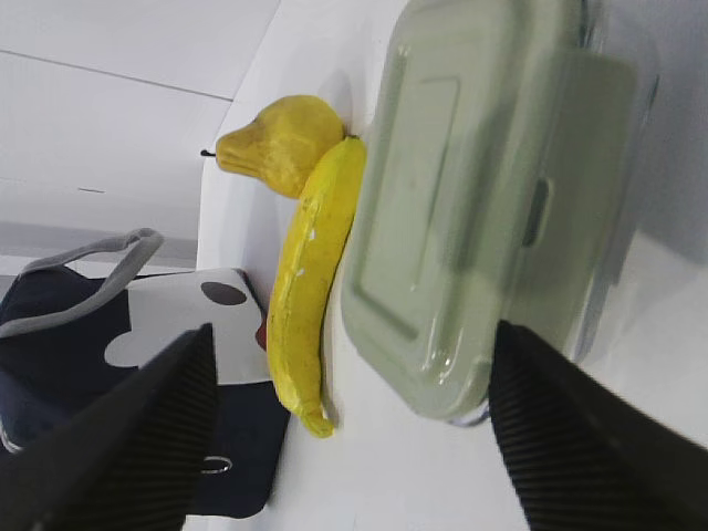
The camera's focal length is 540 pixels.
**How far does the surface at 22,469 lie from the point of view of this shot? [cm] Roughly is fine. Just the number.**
7

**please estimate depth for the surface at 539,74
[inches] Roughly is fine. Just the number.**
6

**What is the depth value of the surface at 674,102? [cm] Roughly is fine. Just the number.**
17

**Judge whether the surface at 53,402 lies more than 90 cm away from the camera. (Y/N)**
N

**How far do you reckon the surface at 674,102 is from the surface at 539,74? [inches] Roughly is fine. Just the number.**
2

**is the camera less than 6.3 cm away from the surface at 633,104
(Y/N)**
N

